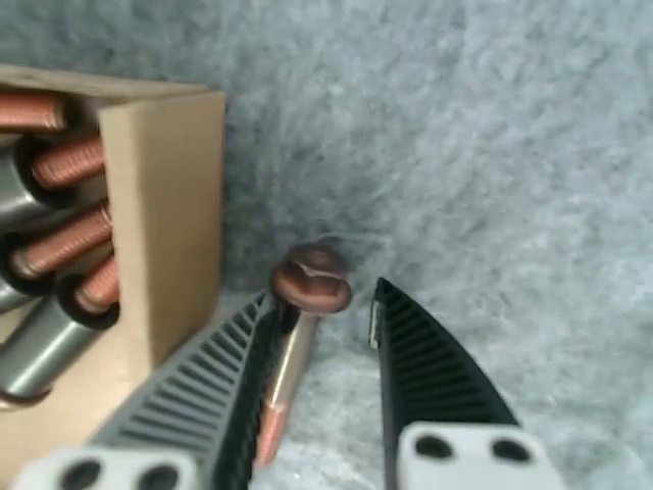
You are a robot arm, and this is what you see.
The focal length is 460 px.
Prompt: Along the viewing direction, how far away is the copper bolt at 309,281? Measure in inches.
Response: Roughly 4.5 in from the viewpoint.

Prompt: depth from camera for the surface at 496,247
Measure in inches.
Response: Close to 5.1 in.

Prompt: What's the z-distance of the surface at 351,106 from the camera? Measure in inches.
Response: 4.6 in or so.

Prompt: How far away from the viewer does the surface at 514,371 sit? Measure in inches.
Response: Somewhere near 5.8 in.

